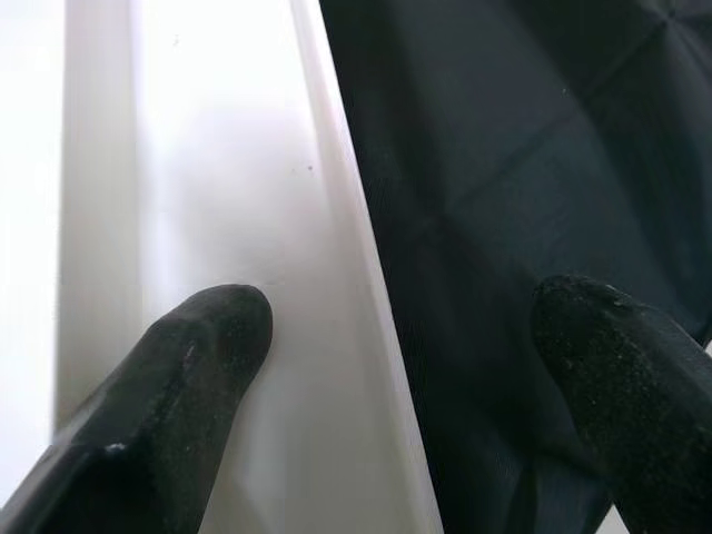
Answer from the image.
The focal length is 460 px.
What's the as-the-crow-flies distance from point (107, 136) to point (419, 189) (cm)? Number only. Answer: 8.7
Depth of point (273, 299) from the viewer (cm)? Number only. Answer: 10.9
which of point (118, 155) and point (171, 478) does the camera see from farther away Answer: point (118, 155)
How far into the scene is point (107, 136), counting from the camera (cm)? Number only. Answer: 11.5
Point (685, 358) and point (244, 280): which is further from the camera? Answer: point (244, 280)
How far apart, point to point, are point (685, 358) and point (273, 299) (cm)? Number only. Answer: 8.1
